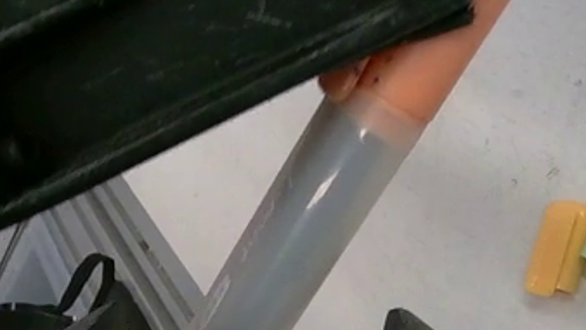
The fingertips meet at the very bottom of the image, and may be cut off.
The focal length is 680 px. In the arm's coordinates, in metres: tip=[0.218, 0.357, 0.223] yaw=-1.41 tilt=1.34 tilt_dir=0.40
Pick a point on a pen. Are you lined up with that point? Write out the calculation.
Pen: pixel (299, 257)
Where the gripper would land if it went straight down: (254, 325)
Error right in the picture ≈ 0.036 m
Error up in the picture ≈ 0.001 m
Picture right, in the arm's axes = (cos(yaw), sin(yaw)) = (cos(-1.41), sin(-1.41)) = (0.160, -0.987)
Picture up, in the arm's axes = (-sin(yaw), cos(yaw)) = (0.987, 0.160)
Move = error right × picture right + error up × picture up = 0.036 × (0.160, -0.987) + 0.001 × (0.987, 0.160) = (0.007, -0.035) m
New position = tip + move = (0.218, 0.357) + (0.007, -0.035) = (0.225, 0.322) m
Length of the move = √(0.007² + (-0.035)²) = 0.036 m
Lined up (within 0.02 m)? 0.036 ≥ 0.02, so no
